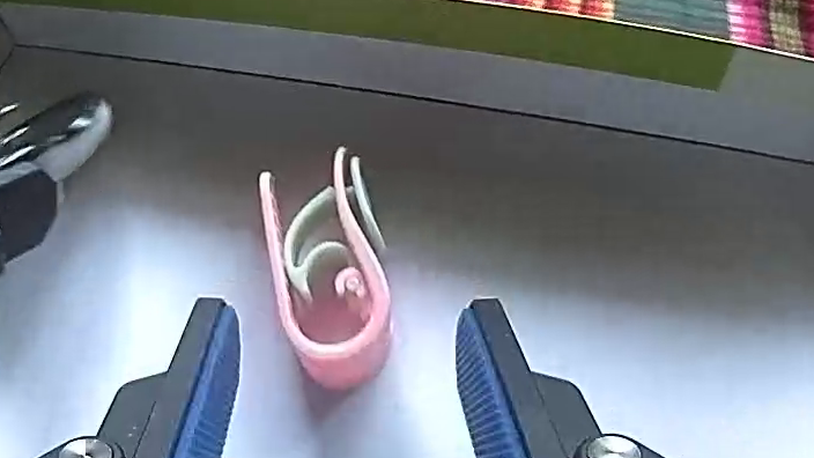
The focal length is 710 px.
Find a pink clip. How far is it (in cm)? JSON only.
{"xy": [335, 323], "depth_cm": 13.3}
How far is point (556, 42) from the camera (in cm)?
14.8
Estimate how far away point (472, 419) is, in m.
0.106
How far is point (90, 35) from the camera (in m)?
0.193
